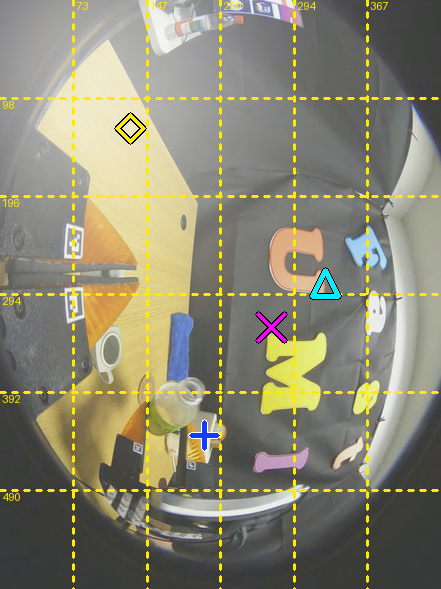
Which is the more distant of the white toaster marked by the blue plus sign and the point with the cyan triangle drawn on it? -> the point with the cyan triangle drawn on it
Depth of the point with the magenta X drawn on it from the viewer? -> 0.700 metres
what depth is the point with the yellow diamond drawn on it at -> 0.211 metres
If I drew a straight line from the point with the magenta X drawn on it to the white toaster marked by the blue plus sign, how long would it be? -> 0.461 metres
